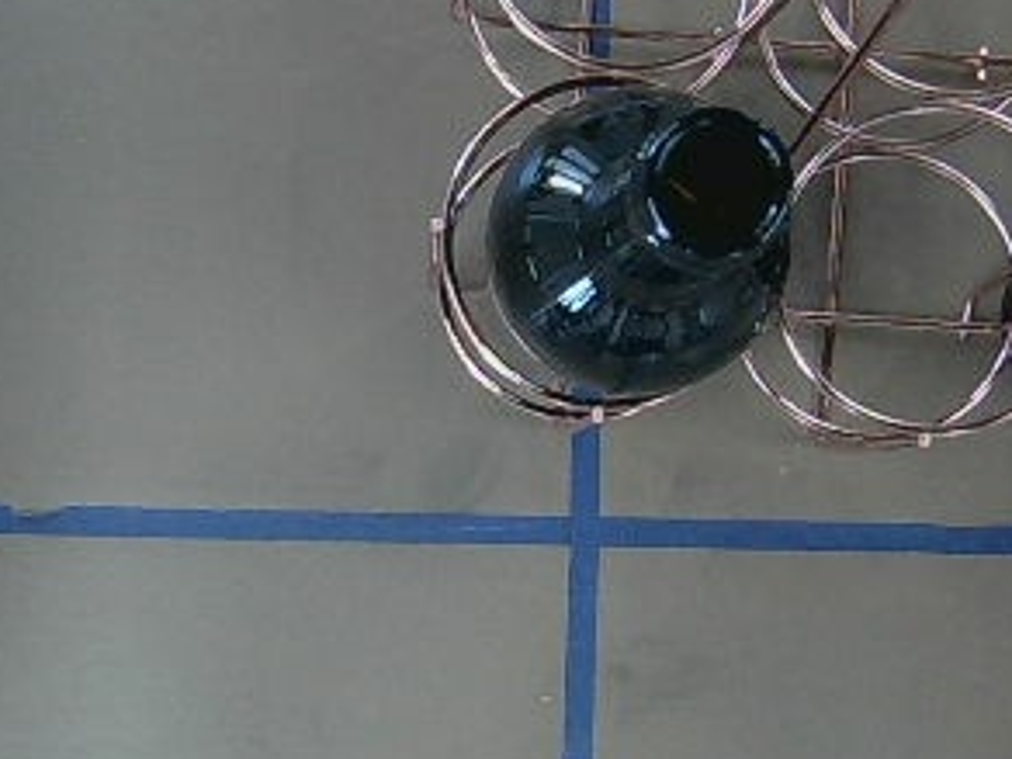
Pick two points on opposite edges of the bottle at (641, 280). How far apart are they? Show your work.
Actual size ≈ 6.8 cm
Edges: (641, 91), (641, 393)
Apparent size = 393 − 91 = 302 px
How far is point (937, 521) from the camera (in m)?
0.533
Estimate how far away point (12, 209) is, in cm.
53.1
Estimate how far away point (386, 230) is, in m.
0.532
